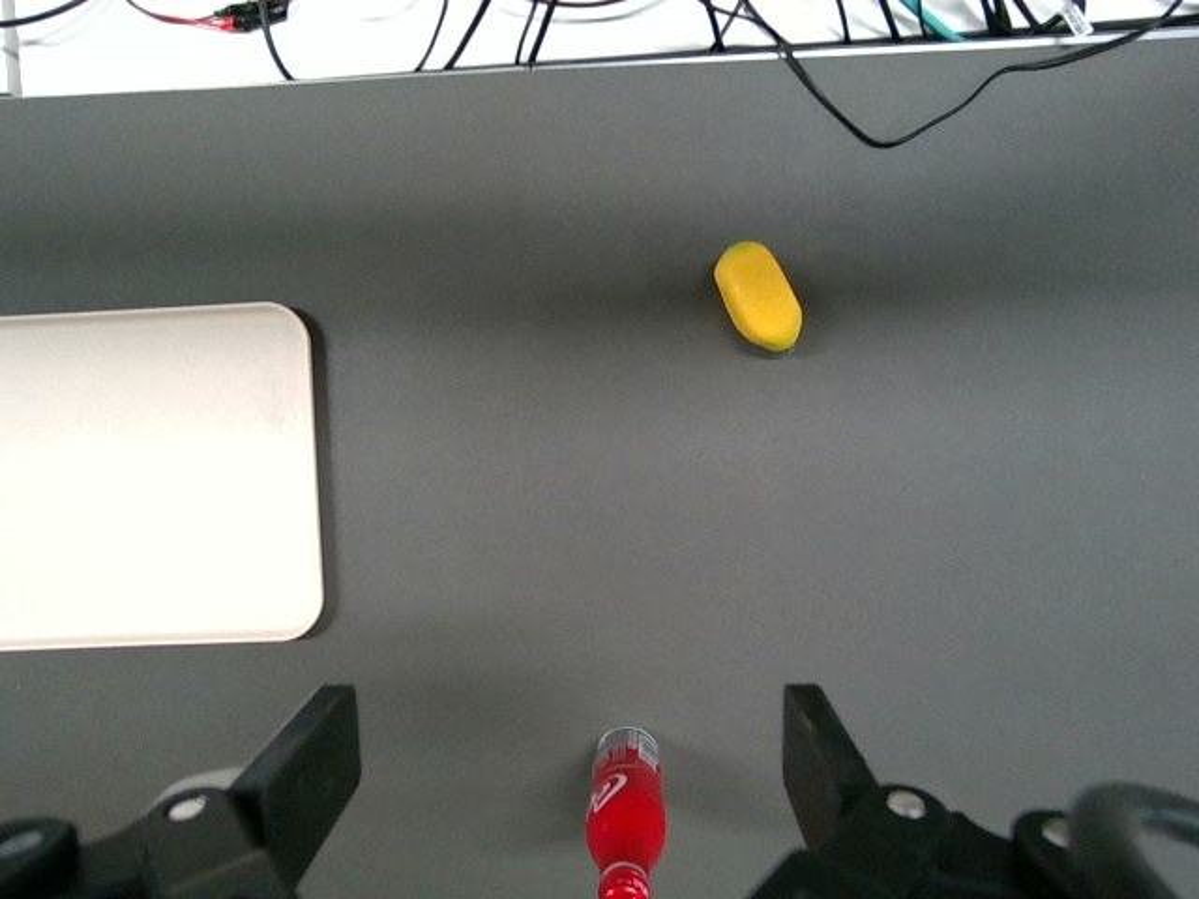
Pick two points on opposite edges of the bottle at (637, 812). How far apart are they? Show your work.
Real span ≈ 4.9 cm
Endpoints: (589, 812), (664, 812)
Apparent span = 664 − 589 = 75 px
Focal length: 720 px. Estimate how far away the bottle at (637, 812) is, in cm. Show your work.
Distance = focal length × real span / apparent span = 720 × 4.9 / 75 = 47.0 cm
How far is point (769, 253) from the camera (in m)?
0.518
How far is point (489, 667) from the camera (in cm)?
57.2
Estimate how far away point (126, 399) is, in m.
0.577
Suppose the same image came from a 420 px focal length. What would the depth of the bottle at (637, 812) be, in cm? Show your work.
Distance = focal length × real span / apparent span = 420 × 4.9 / 75 = 27.4 cm
